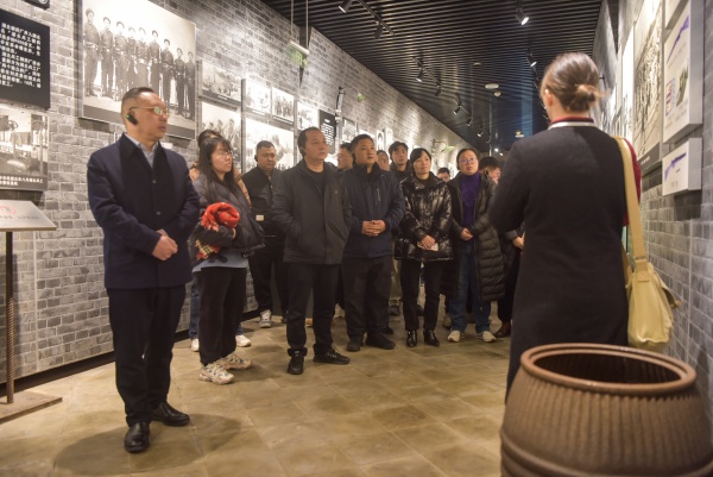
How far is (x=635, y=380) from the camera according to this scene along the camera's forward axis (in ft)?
4.61

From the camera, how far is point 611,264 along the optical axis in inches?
65.2

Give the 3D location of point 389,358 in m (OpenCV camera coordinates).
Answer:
(0.25, 0.93, 4.45)

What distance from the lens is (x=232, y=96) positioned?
6.25 meters

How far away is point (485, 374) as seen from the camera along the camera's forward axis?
13.3 feet

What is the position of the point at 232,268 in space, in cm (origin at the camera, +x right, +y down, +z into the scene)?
(-82, 20, 376)

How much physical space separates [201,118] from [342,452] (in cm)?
402

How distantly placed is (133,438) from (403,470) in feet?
4.21

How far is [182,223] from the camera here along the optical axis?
2895 mm

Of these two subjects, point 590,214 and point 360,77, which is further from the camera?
point 360,77

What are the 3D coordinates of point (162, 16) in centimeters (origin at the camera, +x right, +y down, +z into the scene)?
(-174, -200, 514)

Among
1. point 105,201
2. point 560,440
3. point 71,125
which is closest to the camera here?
point 560,440

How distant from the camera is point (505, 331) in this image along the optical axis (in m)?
5.30

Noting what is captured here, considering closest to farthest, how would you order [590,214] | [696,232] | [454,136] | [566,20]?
[590,214] < [696,232] < [566,20] < [454,136]

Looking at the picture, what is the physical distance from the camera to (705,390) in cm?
202

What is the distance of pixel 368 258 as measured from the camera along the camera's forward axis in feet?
14.9

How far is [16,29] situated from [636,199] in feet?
12.4

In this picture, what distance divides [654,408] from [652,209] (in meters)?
2.58

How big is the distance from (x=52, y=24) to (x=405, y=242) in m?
3.08

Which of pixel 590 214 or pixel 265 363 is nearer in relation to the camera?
pixel 590 214

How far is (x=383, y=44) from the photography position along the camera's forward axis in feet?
29.9

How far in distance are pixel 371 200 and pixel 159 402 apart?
2237 mm

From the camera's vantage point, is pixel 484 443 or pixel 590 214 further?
pixel 484 443
